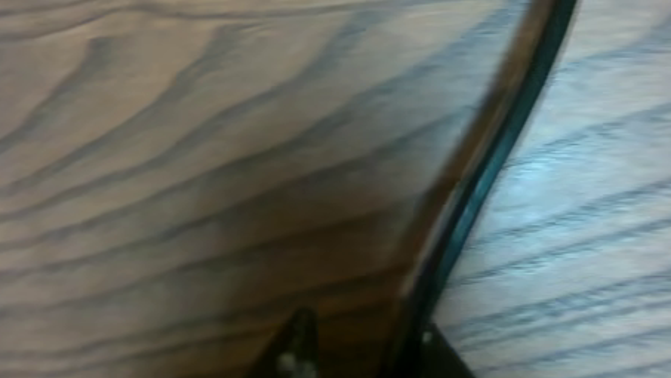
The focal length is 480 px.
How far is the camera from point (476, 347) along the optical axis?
0.100m

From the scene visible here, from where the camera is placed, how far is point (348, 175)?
0.348 feet

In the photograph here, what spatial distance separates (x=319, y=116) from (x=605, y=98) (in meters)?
0.062

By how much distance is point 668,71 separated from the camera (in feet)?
0.318

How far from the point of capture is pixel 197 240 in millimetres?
110

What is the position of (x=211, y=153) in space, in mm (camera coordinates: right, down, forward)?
(-28, -8, 111)

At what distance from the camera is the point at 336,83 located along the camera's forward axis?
108 mm

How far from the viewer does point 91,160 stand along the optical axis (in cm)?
11.6

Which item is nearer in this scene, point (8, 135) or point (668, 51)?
point (668, 51)

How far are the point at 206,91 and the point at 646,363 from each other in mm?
111

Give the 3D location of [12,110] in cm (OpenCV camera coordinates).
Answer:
(-7.8, -1.9, 12.0)

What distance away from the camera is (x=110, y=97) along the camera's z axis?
0.380 ft

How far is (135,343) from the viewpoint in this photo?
111 mm

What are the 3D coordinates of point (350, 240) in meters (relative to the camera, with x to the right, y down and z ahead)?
(0.003, 0.011, 0.105)

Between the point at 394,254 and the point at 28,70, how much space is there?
0.098m

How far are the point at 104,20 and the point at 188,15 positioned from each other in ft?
0.070

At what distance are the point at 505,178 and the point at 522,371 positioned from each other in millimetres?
40

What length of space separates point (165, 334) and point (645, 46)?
0.402 feet

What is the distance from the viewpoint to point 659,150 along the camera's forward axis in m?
0.096
